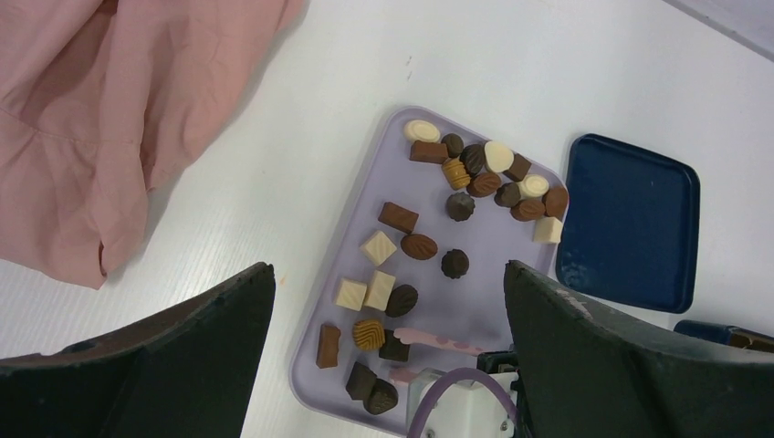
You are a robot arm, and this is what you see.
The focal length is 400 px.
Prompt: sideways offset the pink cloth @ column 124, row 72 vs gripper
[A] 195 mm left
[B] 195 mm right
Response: A

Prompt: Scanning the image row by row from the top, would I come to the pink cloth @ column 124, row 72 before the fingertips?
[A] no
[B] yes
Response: B

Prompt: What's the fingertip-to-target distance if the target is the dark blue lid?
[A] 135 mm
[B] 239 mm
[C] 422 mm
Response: C

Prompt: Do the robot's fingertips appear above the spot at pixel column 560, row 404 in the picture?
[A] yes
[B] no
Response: A

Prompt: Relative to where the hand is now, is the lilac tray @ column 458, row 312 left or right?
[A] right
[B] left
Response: A

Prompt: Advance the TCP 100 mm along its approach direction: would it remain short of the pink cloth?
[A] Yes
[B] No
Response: A

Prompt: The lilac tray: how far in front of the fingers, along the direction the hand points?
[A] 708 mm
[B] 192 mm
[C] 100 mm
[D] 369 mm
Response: C

